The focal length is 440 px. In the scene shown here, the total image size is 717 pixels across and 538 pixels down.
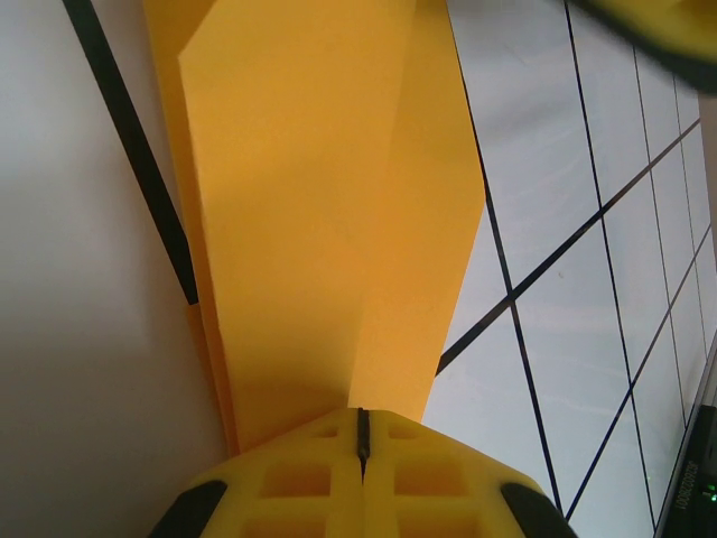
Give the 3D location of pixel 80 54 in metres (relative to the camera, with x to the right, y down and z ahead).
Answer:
(-0.041, -0.032, 0.065)

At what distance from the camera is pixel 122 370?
0.223 feet

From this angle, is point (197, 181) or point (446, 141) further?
point (446, 141)

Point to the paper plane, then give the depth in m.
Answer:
(325, 202), 0.084 m

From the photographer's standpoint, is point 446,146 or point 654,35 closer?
point 654,35

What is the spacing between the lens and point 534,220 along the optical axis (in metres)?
0.165

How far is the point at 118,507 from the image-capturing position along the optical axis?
0.067 meters

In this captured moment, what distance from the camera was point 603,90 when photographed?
22.2 cm

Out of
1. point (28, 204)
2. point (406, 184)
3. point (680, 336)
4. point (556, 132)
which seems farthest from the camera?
point (680, 336)

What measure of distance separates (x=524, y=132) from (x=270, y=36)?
0.118 meters

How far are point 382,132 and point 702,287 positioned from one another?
41.7cm

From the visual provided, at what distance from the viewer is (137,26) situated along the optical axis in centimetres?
7.1

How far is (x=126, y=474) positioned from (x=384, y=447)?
4.1cm

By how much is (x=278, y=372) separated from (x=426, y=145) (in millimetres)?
67

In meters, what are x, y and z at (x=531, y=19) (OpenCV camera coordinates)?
(0.067, -0.097, 0.169)

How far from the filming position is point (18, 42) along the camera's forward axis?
0.060m

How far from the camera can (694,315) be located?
0.356 m

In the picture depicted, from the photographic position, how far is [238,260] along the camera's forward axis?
0.073m
